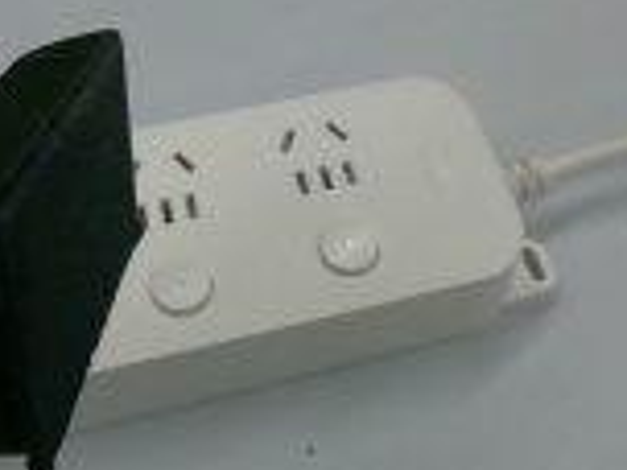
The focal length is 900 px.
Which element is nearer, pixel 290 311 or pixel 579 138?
pixel 290 311

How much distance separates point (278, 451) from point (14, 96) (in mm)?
158

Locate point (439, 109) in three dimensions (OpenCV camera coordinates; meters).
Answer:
(0.035, -0.036, 0.249)

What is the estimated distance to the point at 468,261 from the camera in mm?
225

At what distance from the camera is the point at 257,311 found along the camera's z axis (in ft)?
0.716

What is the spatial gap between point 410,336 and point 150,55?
13.4 cm

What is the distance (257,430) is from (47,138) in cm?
16.2

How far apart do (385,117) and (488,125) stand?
53mm

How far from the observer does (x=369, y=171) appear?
0.784ft

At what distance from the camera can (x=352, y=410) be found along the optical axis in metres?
0.238

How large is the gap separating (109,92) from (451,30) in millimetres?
226

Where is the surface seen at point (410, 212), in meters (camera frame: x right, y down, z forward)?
(0.025, -0.006, 0.232)

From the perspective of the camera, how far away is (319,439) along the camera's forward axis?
0.235 meters

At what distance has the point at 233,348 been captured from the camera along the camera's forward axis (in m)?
0.219

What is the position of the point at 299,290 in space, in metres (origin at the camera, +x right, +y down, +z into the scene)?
(-0.003, 0.013, 0.221)

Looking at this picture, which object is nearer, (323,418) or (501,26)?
(323,418)

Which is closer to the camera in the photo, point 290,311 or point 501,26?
point 290,311

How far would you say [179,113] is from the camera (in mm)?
289

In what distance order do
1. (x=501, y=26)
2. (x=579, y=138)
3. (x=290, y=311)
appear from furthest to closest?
(x=501, y=26) → (x=579, y=138) → (x=290, y=311)

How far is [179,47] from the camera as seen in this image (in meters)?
0.304

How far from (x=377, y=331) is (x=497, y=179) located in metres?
0.051

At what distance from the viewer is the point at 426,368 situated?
24.4cm

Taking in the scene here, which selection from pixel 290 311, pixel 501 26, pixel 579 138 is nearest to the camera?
pixel 290 311
